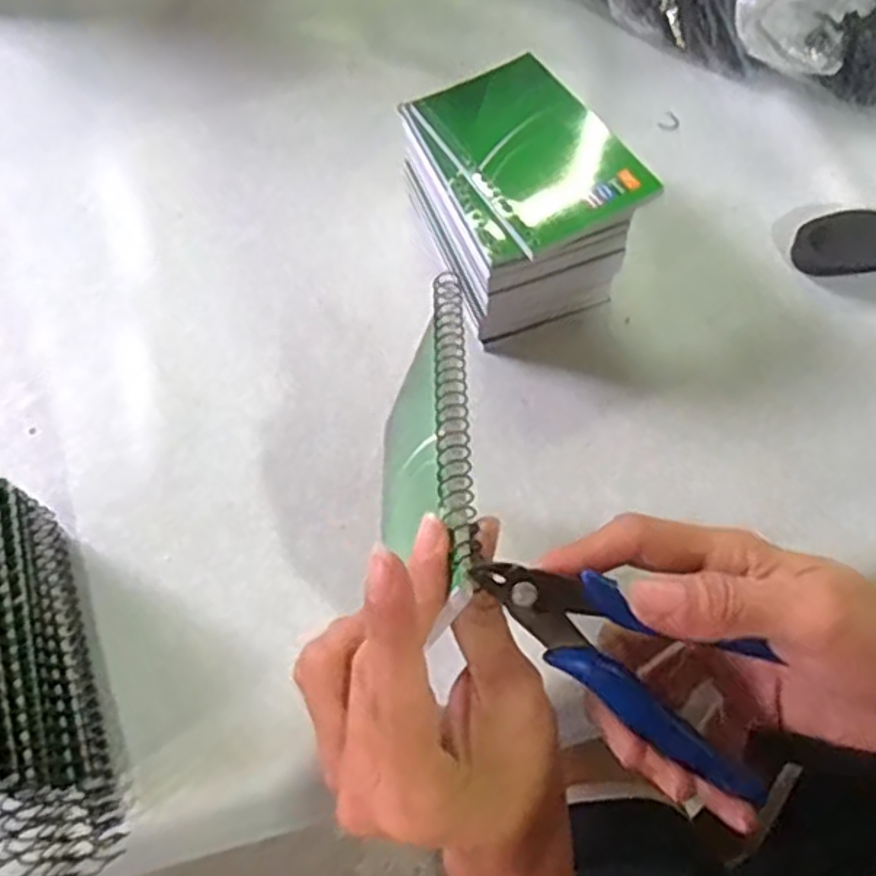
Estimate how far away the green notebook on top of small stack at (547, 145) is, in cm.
43.6
